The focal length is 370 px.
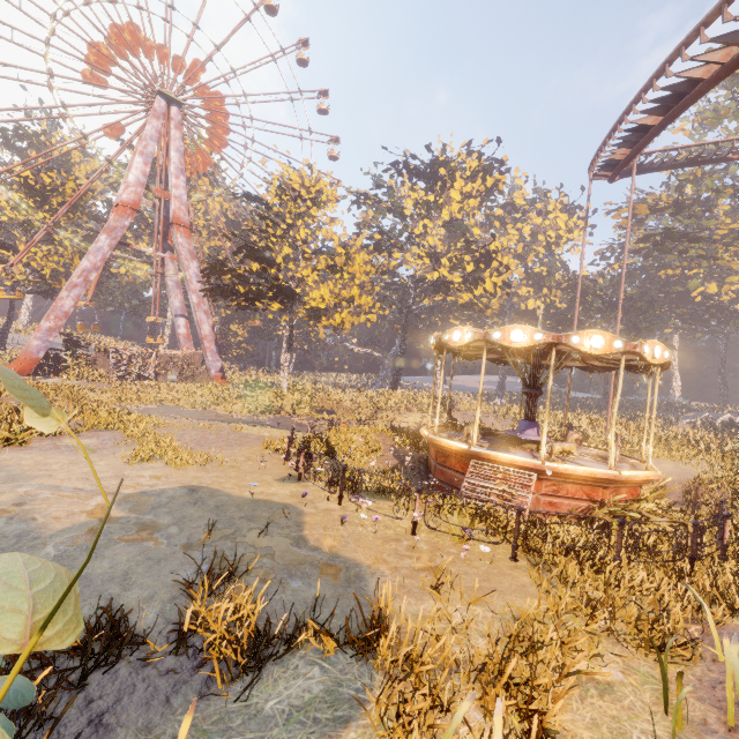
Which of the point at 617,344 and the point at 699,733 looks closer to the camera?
the point at 699,733

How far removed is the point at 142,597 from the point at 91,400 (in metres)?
21.5

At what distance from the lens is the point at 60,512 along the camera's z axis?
6.91m

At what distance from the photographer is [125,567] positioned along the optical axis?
5398 mm

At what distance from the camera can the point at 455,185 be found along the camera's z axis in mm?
39625

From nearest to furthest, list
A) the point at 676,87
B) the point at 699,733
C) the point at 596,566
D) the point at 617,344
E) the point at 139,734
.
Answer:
the point at 139,734
the point at 699,733
the point at 596,566
the point at 617,344
the point at 676,87

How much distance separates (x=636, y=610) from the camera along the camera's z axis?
6059 mm

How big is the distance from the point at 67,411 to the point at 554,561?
19331mm

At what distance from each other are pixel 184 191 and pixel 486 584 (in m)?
40.7

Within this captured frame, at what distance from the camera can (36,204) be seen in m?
36.7

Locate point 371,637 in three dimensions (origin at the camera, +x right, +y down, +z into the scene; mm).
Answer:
(20, 3122, 4297)

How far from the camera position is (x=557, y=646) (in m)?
4.55

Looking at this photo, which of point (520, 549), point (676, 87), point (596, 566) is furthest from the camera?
point (676, 87)

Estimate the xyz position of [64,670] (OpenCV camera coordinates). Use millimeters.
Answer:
(-2922, 2878, 3535)

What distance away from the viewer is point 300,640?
13.8 feet

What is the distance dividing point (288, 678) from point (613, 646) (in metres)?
4.46

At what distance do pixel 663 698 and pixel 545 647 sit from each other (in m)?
1.21

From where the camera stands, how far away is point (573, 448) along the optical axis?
10.9 metres

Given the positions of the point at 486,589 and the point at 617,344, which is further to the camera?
the point at 617,344

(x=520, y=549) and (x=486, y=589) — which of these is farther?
(x=520, y=549)

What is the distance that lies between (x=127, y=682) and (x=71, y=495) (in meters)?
5.67

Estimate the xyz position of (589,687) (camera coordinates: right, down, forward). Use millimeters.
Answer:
(2591, 3746, 4352)

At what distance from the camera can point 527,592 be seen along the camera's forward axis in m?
6.04
